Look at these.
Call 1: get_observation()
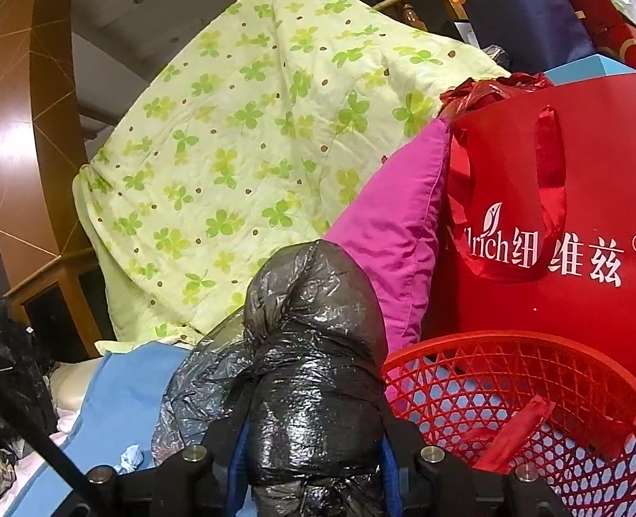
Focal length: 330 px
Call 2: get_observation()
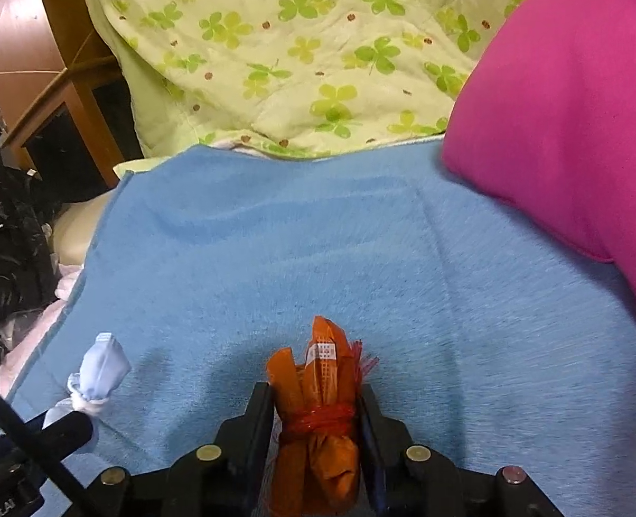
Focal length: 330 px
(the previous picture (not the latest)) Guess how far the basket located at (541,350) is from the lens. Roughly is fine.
21 cm.
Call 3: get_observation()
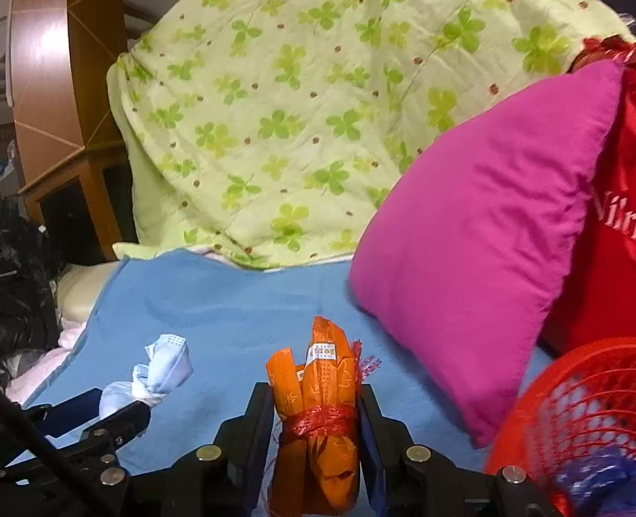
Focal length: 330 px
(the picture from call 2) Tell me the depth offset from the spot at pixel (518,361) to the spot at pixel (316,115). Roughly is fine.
47 cm.
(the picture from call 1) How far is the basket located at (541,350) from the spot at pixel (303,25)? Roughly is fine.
109 cm.
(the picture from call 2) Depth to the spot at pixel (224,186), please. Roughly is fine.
46 cm.
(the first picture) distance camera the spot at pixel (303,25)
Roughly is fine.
86 cm.
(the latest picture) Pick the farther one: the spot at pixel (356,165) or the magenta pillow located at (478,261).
The spot at pixel (356,165).
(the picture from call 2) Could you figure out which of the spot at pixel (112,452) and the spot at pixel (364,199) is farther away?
The spot at pixel (364,199).
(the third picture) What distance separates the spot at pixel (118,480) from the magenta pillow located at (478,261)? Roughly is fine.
27 cm.
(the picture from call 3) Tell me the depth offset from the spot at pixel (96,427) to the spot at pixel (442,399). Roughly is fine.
16 cm.
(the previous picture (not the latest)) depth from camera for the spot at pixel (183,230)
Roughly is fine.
41 cm.
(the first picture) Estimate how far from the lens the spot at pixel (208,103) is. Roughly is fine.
104 cm.
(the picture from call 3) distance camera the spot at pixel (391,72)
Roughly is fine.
67 cm.
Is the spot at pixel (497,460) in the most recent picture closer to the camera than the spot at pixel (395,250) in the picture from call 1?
Yes.
